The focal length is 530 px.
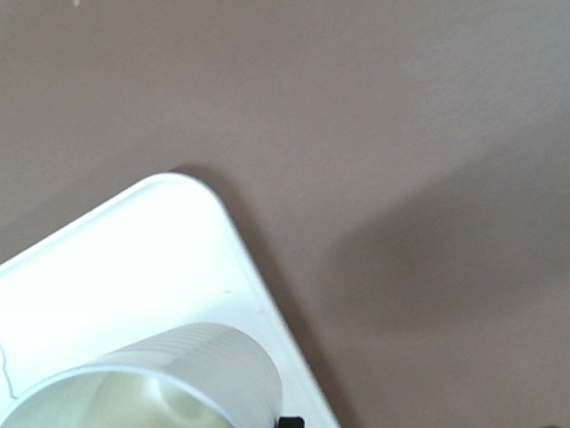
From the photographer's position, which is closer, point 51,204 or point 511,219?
point 511,219

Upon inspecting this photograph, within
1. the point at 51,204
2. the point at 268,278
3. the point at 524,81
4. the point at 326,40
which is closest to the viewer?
the point at 524,81

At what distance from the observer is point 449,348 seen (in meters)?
0.27

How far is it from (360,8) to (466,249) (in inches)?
5.16

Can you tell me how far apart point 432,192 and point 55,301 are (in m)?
0.23

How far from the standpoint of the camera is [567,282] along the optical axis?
25.3 centimetres

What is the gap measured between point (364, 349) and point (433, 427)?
0.188 ft

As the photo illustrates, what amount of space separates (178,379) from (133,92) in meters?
0.21

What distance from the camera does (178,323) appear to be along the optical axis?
1.011 feet

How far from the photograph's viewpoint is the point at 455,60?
0.26 metres

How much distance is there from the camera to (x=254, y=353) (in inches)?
9.62

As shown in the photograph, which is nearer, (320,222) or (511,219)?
(511,219)

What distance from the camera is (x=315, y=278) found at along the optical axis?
0.939 feet

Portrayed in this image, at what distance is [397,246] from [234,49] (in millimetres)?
134

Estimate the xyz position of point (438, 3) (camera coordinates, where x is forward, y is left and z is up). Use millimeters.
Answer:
(257, -73, 101)

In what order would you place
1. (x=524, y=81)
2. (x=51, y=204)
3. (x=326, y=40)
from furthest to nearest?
(x=51, y=204), (x=326, y=40), (x=524, y=81)

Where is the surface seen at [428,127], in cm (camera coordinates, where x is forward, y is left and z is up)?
(26.4, -7.1, 4.3)

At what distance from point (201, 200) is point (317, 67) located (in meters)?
0.09

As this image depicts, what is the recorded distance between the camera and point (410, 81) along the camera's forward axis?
0.26m

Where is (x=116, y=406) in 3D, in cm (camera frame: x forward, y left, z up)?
(19.3, 6.2, -7.1)

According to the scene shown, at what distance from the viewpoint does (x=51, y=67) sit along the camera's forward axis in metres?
0.31

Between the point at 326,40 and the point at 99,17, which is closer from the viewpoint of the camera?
the point at 326,40

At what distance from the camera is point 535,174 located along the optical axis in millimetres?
253
